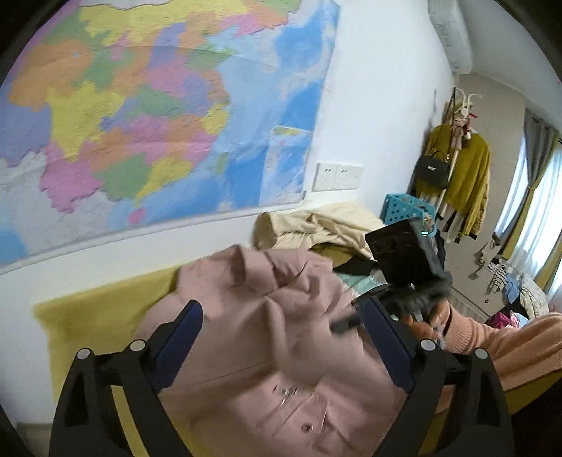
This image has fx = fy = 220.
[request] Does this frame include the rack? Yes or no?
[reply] Yes.
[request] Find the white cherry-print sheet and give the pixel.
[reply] No white cherry-print sheet in view.
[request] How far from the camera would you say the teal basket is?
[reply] Approximately 35.4 inches.
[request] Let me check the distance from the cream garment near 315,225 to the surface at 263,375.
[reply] Approximately 13.8 inches.
